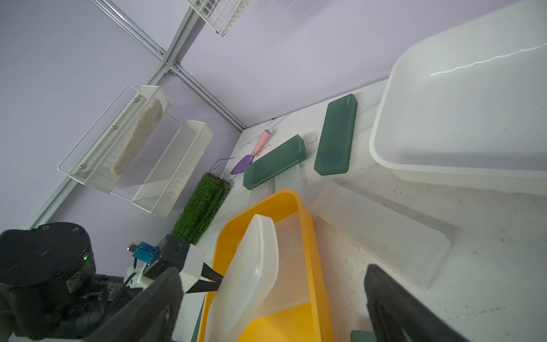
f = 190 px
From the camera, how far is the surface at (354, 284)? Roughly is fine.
It's about 28 cm away.
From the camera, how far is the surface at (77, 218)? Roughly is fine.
It's about 58 cm away.
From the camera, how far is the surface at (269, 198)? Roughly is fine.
It's about 41 cm away.
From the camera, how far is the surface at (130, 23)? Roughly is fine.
It's about 66 cm away.
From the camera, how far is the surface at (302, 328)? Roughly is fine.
It's about 30 cm away.
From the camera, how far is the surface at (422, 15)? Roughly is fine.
It's about 36 cm away.
